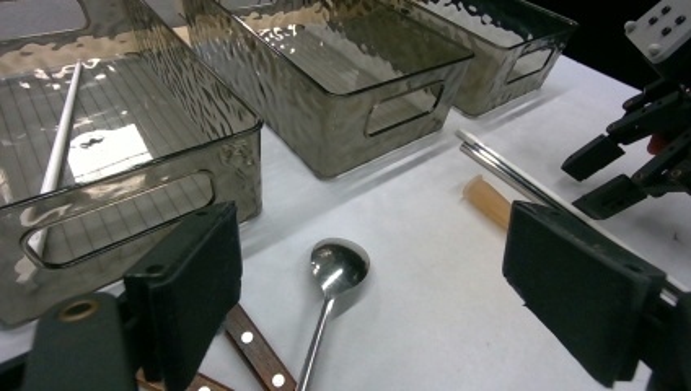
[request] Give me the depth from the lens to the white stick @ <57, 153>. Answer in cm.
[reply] ~24.9 centimetres
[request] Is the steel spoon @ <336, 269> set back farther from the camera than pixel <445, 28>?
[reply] No
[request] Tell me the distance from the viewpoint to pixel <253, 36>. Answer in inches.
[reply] ~10.6 inches
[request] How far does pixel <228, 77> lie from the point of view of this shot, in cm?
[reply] ~33.9 centimetres
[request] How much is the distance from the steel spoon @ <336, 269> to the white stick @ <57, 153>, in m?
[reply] ~0.214 metres
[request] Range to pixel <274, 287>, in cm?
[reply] ~21.0 centimetres
